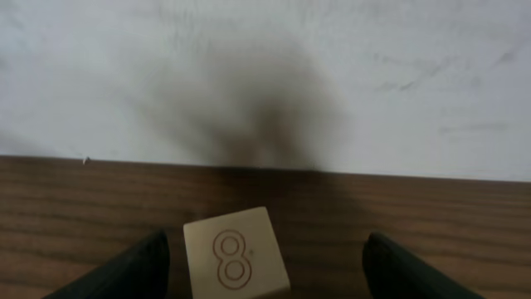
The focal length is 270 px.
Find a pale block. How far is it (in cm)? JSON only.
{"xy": [233, 252], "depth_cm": 8.9}
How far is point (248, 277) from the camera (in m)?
0.085
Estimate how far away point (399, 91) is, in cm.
10.8
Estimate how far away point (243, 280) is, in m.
0.085
